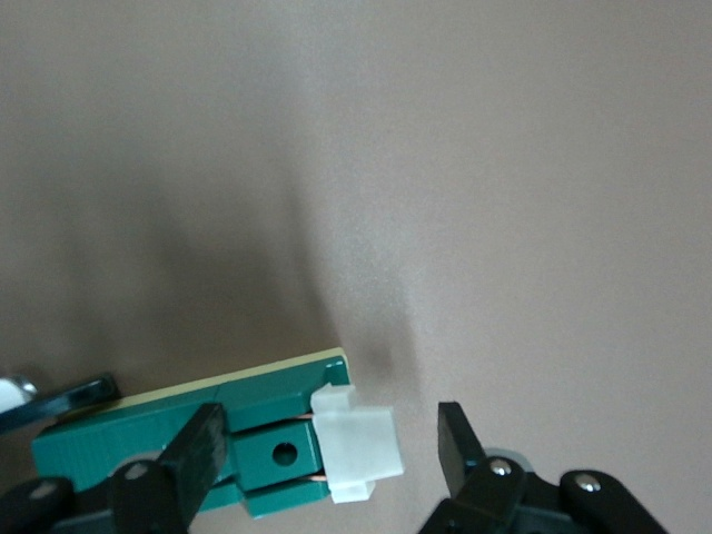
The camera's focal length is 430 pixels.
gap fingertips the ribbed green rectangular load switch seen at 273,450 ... 23 millimetres
